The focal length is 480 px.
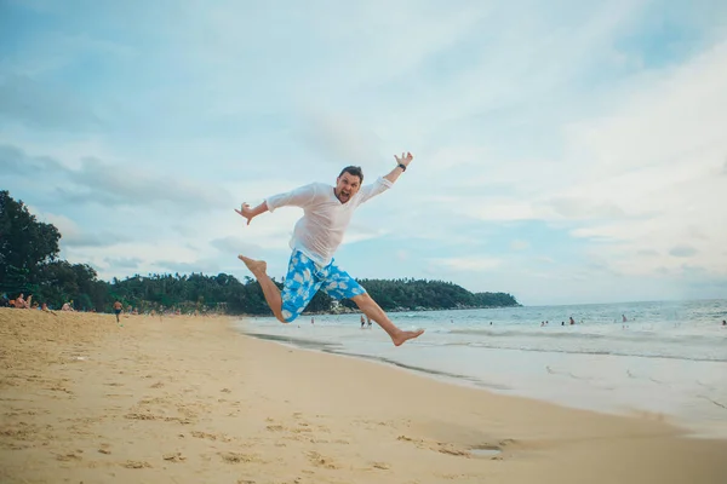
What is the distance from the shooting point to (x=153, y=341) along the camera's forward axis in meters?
15.3

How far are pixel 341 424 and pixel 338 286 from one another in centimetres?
199

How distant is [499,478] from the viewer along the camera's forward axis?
13.2 feet

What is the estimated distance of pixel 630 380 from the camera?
909 centimetres

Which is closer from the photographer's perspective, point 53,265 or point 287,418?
point 287,418

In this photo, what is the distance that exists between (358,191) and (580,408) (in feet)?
16.2

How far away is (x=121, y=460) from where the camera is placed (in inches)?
131

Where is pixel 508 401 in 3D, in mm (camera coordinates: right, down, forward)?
(2256, 2482, 7449)

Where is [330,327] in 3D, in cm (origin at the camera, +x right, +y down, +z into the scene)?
(-313, 802, 4488)

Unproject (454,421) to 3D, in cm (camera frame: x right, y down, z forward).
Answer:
(119, 234, 622)

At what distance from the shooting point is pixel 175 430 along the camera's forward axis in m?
4.25

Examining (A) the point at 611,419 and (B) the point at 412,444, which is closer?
(B) the point at 412,444

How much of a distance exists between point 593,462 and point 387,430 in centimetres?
213

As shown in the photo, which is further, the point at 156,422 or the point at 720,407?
the point at 720,407

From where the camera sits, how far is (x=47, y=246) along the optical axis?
135ft

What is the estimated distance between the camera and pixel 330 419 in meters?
5.76

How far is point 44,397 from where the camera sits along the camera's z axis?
4.85 metres

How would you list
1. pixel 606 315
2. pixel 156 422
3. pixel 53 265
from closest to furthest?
pixel 156 422 → pixel 53 265 → pixel 606 315

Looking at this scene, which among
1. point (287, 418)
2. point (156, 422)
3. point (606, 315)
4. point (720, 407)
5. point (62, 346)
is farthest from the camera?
point (606, 315)

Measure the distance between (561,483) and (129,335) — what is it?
636 inches

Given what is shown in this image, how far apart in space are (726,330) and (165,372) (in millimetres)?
24449

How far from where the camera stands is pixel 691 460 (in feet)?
15.0

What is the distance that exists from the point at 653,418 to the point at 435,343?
1383 centimetres
